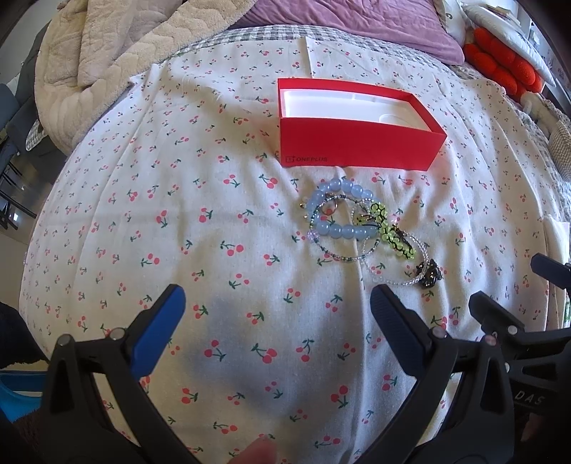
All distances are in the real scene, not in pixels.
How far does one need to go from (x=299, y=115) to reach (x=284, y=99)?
29 millimetres

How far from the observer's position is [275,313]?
0.491 feet

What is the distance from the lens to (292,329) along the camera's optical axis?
0.14 meters

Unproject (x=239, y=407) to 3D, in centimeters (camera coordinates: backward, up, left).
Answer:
(-11.7, -13.3, 2.7)

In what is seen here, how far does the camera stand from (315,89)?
220 millimetres

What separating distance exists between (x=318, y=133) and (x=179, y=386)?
23.8 centimetres

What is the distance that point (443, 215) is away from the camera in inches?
6.96

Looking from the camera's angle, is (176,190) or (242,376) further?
(176,190)

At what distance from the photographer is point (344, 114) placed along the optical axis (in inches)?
8.12

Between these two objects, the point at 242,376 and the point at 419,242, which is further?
the point at 419,242

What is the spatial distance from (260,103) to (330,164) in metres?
0.14

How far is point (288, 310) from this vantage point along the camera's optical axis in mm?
151

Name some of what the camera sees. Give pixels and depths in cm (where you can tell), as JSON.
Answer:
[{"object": "green bead bracelet", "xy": [392, 232]}, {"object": "beige blanket", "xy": [107, 53]}, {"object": "pale blue bead bracelet", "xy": [339, 210]}, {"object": "open red box", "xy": [357, 146], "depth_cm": 19.0}]

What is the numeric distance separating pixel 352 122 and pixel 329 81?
90mm

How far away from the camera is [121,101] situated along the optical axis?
314 mm

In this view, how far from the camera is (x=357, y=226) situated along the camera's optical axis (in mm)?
182

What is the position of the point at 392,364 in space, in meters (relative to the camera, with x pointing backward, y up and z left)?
(-0.124, -0.106, -0.088)
